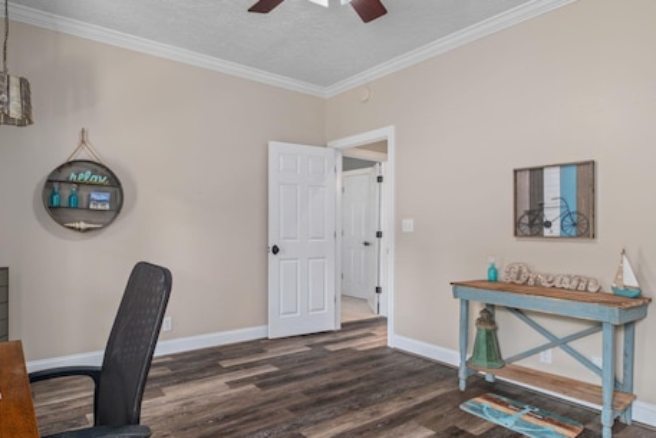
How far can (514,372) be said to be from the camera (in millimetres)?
3033

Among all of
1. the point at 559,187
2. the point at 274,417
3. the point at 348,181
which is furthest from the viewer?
the point at 348,181

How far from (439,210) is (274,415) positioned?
2227 millimetres

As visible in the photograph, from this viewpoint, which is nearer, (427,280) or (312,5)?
(312,5)

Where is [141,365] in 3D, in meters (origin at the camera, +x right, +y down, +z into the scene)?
(-0.50, 0.39, 1.07)

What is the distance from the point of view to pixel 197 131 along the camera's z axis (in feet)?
13.1

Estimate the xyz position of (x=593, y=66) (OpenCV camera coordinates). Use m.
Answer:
(1.76, -1.02, 2.95)

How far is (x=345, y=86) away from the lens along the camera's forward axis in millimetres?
4766

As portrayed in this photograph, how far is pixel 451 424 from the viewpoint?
259cm

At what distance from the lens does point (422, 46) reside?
387 centimetres

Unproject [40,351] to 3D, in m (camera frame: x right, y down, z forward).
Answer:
(-2.28, 1.04, 3.09)

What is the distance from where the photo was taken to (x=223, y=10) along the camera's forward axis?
3.16 m

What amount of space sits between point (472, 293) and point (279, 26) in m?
2.60

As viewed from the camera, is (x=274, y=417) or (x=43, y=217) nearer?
(x=274, y=417)

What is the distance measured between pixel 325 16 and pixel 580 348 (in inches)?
119

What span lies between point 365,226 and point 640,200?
4.33 m

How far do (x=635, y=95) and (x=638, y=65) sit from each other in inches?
7.3

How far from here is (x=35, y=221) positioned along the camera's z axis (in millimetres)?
3095

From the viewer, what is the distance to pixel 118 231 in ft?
11.4

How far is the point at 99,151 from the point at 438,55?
122 inches

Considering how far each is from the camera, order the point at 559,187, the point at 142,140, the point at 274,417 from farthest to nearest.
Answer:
1. the point at 142,140
2. the point at 559,187
3. the point at 274,417

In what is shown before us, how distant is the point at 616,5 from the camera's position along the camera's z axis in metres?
2.87

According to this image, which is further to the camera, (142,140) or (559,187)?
(142,140)
